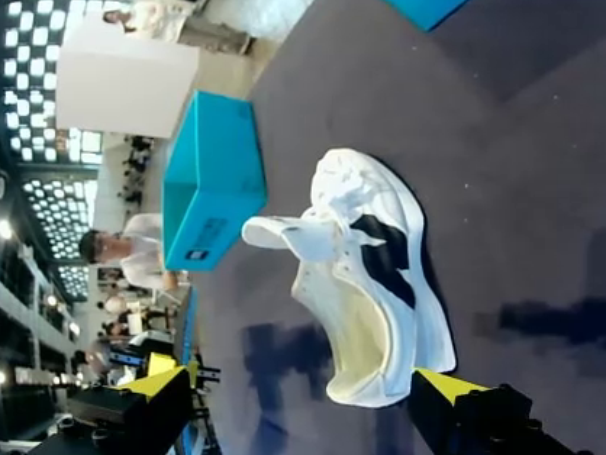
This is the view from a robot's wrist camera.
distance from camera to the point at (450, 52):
1 ft
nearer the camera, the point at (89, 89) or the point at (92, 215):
the point at (89, 89)
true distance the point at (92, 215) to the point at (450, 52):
26 ft
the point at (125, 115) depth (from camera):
16 ft
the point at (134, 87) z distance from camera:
15 ft
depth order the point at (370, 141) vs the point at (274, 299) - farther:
the point at (274, 299)
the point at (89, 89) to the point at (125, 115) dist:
3 ft
